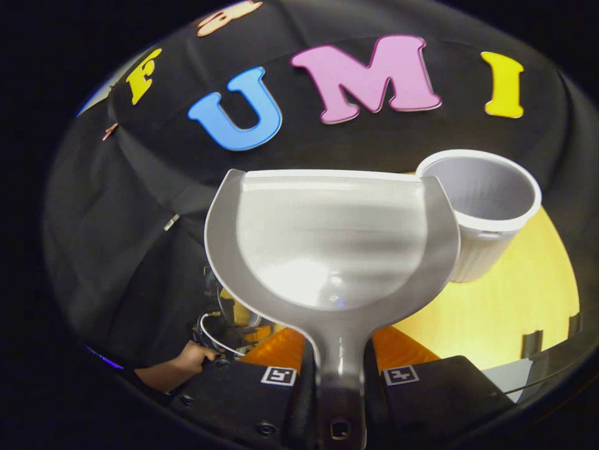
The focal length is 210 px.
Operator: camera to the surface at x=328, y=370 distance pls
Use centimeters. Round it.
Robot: 8 cm
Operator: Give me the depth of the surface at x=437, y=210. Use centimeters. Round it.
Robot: 14 cm
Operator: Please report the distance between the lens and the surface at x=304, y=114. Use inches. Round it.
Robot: 18 in
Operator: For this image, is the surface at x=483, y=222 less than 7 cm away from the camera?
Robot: no
